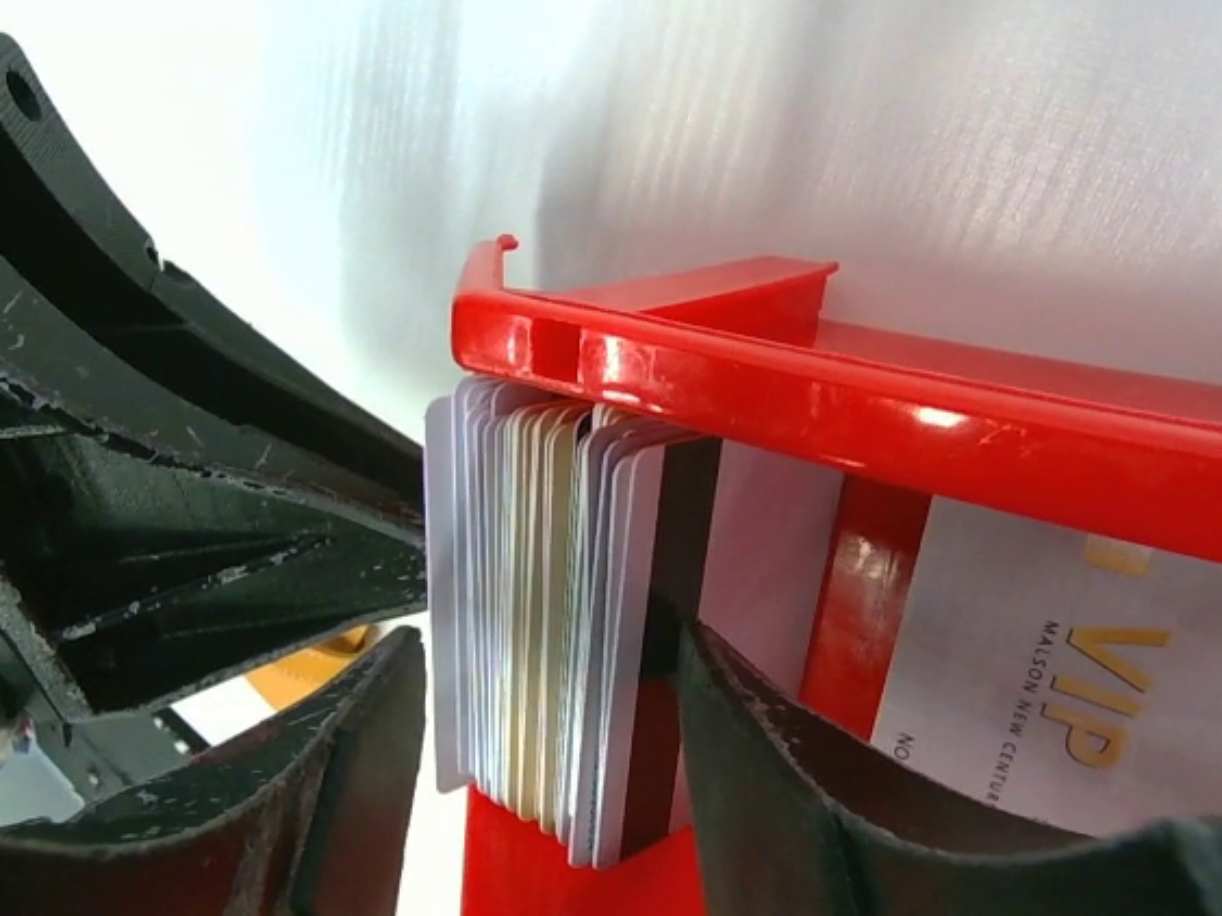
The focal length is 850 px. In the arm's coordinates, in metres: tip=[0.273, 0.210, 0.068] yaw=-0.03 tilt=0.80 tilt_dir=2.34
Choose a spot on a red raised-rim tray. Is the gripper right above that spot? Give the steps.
Red raised-rim tray: pixel (921, 411)
Where the gripper would land: (551, 643)
Offset right in the image ≈ 0.060 m
Offset up in the image ≈ 0.054 m
Image right, in the arm's axes = (cos(yaw), sin(yaw)) = (cos(-0.03), sin(-0.03)) = (1.000, -0.030)
Image up, in the arm's axes = (-sin(yaw), cos(yaw)) = (0.030, 1.000)
Move = offset right * image right + offset up * image up = 0.060 * (1.000, -0.030) + 0.054 * (0.030, 1.000) = (0.062, 0.052) m
New position = tip + move = (0.273, 0.210) + (0.062, 0.052) = (0.335, 0.262) m
Distance to move = sqrt(0.062^2 + 0.052^2) = 0.081 m
Lined up (within 0.02 m)? 0.081 >= 0.02, so no
